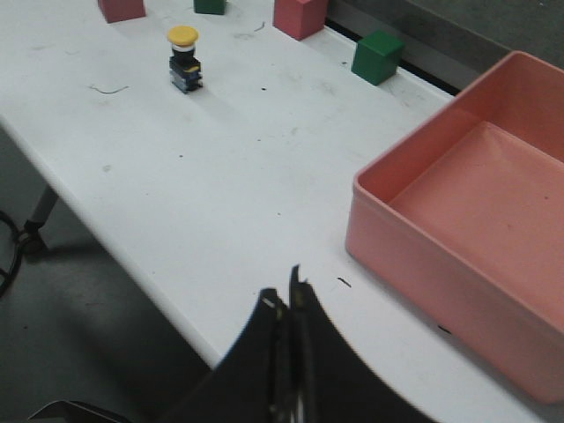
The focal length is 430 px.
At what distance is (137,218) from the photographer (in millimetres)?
451

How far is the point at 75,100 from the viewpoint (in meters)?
0.556

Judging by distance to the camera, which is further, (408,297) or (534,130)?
(534,130)

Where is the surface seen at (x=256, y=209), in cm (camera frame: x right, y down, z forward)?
(-2.5, 0.9, 46.9)

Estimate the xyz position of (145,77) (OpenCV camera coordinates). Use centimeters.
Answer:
(-18.2, -16.9, 59.6)

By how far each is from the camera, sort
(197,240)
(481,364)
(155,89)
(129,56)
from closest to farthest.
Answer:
1. (481,364)
2. (197,240)
3. (155,89)
4. (129,56)

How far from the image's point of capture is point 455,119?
0.480 metres

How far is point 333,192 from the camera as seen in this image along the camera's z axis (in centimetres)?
49.2

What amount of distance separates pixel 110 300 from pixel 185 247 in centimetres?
83.0

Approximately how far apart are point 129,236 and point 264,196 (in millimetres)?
147

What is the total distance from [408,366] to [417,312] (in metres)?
0.052

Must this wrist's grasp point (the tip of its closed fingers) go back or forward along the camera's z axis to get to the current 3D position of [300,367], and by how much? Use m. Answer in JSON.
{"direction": "back", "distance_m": 0.034}

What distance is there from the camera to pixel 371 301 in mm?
408

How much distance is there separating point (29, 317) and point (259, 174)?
927mm

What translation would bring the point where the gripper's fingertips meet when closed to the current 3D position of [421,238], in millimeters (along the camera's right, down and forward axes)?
(107, -3, 221)

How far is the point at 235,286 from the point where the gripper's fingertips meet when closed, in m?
0.301

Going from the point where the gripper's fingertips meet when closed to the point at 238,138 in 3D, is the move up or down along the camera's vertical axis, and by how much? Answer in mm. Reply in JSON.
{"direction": "up", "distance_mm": 109}

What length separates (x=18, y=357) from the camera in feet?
3.451

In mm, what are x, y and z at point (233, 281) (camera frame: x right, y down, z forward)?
(-44, 77, 414)

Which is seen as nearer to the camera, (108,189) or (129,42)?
(108,189)

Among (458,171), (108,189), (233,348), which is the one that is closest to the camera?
(233,348)

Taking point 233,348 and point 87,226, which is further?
point 87,226

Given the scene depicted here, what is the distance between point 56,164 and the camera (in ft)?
1.600

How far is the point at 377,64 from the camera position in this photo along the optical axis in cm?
59.2

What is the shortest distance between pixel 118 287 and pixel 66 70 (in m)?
0.730

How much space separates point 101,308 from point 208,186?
81.4cm

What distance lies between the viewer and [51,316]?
1.120 meters
